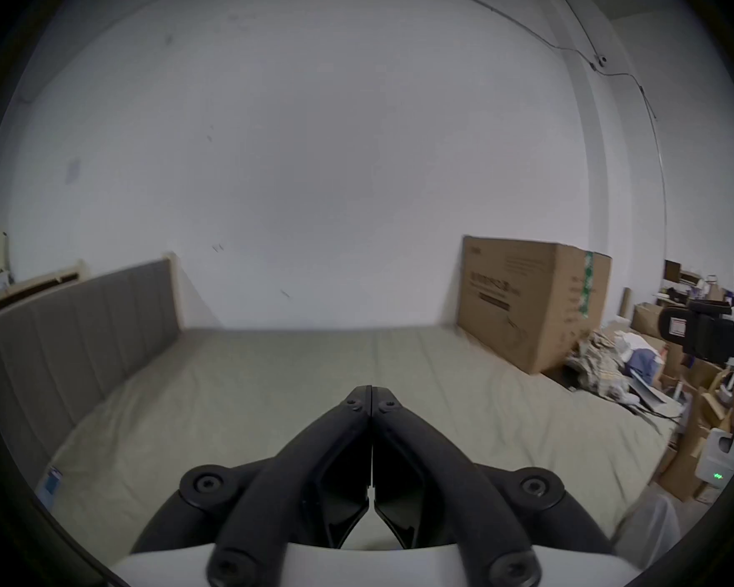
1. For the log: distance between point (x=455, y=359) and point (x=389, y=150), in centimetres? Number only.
99.4
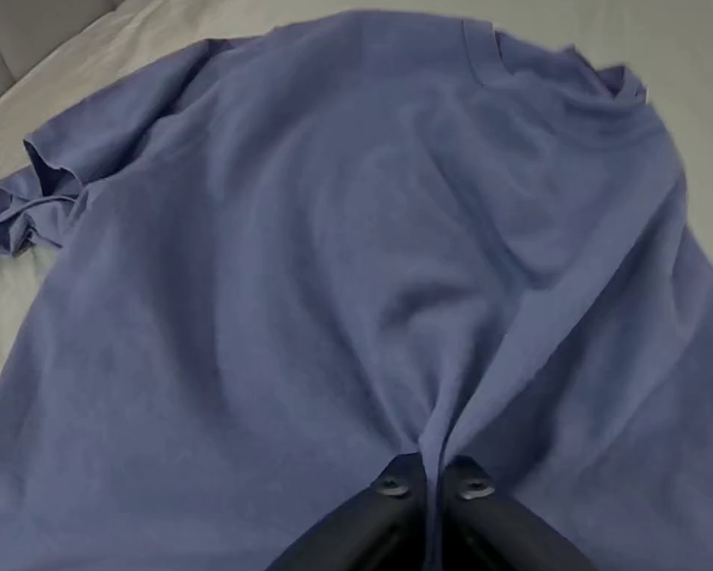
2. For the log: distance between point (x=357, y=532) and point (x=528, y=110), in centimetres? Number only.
18.5
